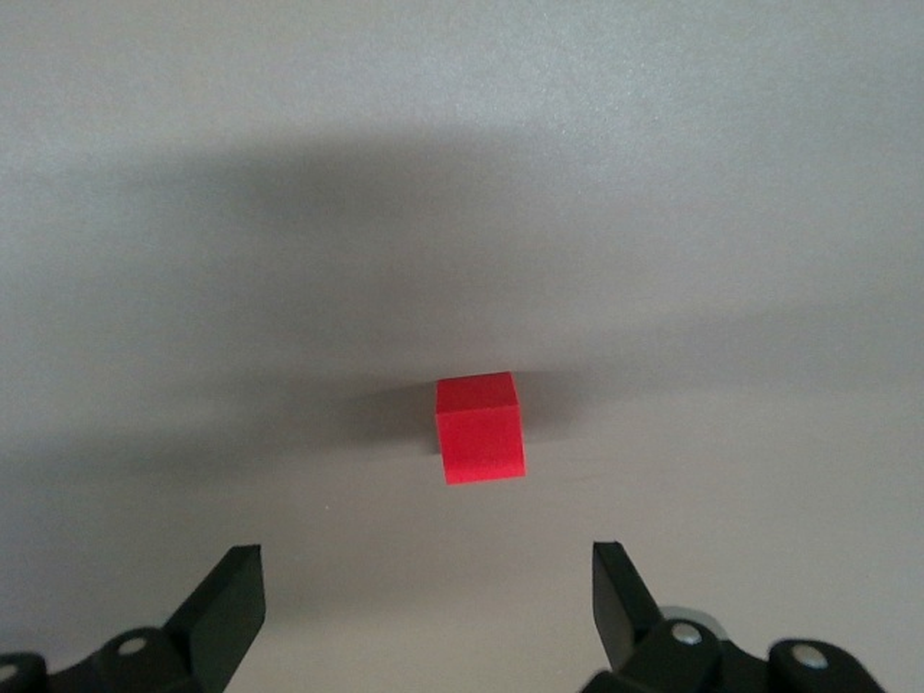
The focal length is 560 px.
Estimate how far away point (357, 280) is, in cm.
24.6
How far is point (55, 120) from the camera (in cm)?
22.0
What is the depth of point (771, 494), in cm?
28.8
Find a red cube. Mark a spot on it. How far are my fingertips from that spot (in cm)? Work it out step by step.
Where the fingertips would meet: at (428, 552), depth ~ 16.4 cm
Red cube: at (480, 426), depth ~ 23.6 cm
Forward = object depth - fingertip depth = 23.6 - 16.4 = 7.2 cm
Right of the fingertips ~ 1.7 cm
Down from the fingertips ~ -2.7 cm
Distance = sqrt(forward**2 + right**2 + down**2) = sqrt(7.2**2 + 1.7**2 + (-2.7)**2) = 7.9 cm
